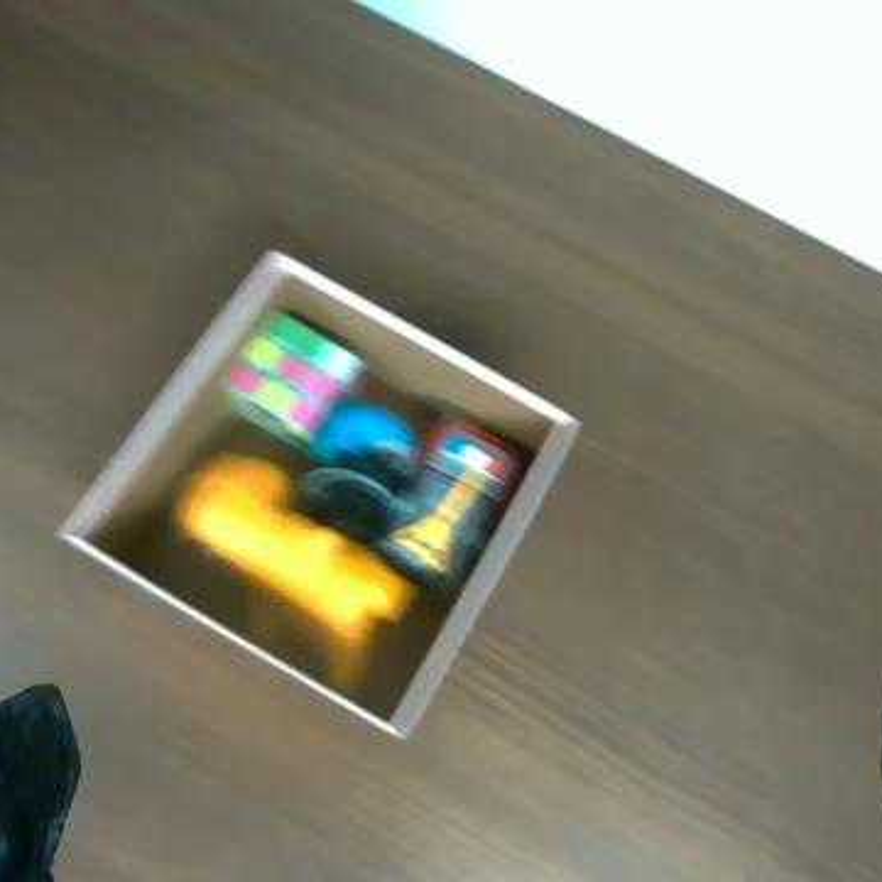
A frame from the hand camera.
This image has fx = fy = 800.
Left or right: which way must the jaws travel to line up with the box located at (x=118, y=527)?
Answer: Left.
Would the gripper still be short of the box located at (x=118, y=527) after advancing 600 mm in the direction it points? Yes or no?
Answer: No.
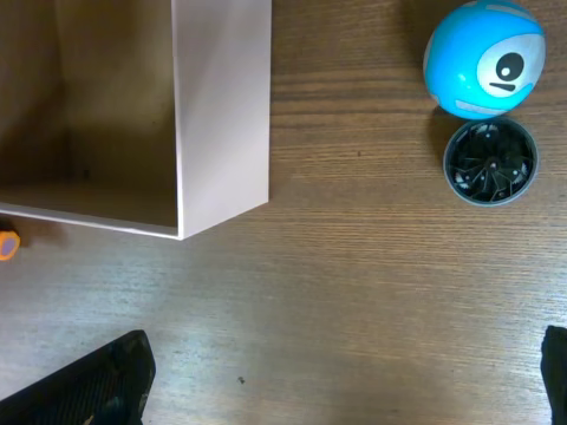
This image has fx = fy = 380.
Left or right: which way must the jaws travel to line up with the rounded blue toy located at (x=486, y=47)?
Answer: Right.
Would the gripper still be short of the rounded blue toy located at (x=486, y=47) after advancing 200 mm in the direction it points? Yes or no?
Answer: No.
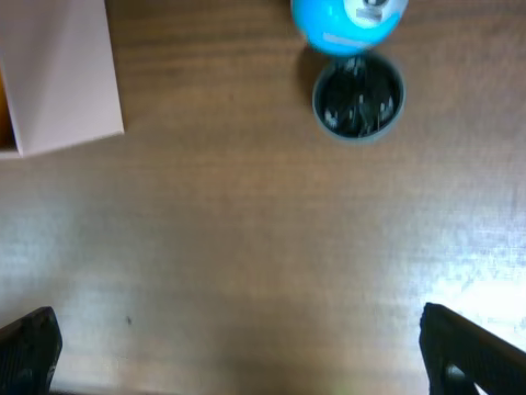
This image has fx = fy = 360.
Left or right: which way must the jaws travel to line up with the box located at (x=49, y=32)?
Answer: Left.
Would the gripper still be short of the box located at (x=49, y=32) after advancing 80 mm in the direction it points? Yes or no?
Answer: Yes.
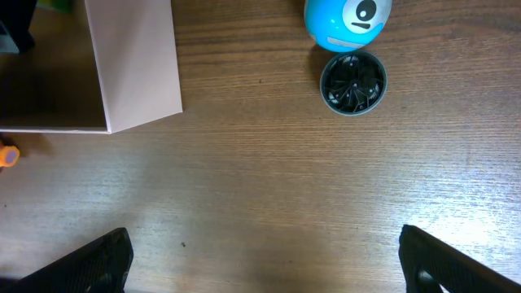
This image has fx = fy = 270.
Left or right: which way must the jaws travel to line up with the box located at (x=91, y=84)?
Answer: Left.
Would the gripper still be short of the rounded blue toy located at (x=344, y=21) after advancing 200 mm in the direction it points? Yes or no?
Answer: No.
